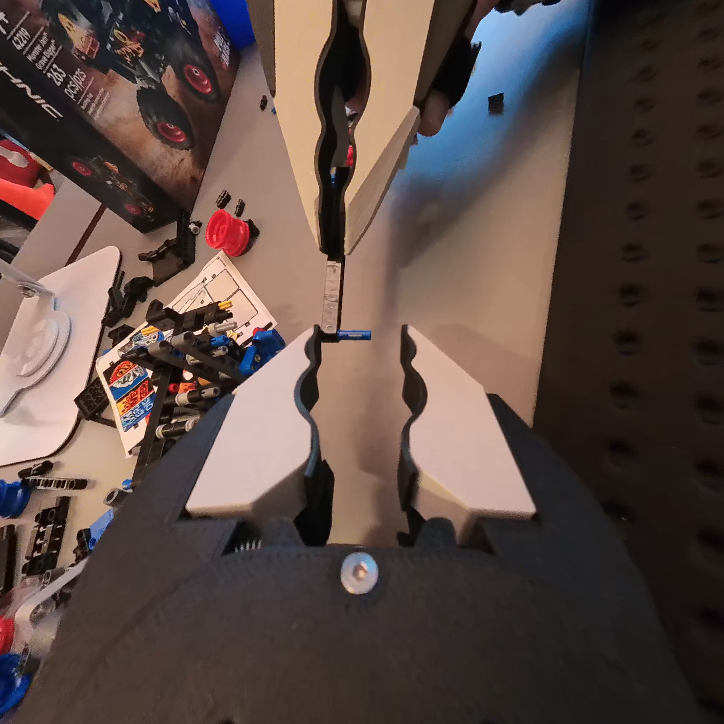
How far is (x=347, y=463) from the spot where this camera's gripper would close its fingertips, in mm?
72

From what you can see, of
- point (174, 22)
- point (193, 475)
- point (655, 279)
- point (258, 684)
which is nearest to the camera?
point (258, 684)

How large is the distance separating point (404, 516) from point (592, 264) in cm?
14.4

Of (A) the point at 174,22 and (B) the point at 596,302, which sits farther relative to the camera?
(A) the point at 174,22

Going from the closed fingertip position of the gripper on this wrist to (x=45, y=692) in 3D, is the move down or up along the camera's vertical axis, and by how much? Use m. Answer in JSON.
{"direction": "down", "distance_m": 0.060}

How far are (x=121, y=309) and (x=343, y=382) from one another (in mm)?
242

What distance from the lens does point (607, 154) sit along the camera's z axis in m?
0.150

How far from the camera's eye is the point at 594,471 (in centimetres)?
11.1

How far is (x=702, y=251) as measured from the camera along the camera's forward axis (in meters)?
0.121

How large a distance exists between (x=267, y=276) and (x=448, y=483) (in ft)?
0.704

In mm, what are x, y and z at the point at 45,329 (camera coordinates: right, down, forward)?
(-323, -33, 310)

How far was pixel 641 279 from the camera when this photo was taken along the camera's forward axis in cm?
12.5

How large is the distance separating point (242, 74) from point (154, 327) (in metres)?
0.378

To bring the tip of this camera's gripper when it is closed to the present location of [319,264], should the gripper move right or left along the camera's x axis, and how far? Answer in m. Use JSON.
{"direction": "left", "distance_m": 0.031}

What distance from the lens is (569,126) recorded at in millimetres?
185

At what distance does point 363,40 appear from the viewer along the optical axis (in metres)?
0.115

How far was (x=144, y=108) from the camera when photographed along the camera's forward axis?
0.874ft

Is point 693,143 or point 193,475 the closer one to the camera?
point 193,475

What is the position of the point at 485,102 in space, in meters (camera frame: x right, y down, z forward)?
(0.088, -0.184, 0.216)

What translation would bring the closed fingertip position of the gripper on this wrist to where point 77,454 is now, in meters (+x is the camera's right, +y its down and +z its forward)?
(-0.231, 0.090, 0.094)

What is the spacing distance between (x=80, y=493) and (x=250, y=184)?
0.294 meters

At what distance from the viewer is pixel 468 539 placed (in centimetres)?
6.4

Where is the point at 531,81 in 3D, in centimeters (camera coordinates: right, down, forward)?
(11.6, -19.1, 20.7)

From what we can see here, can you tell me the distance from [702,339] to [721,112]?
11.2 centimetres

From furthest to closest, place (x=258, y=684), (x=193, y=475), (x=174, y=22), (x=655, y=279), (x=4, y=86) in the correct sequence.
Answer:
(x=174, y=22)
(x=4, y=86)
(x=655, y=279)
(x=193, y=475)
(x=258, y=684)

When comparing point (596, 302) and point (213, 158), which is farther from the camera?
point (213, 158)

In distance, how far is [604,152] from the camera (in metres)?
0.152
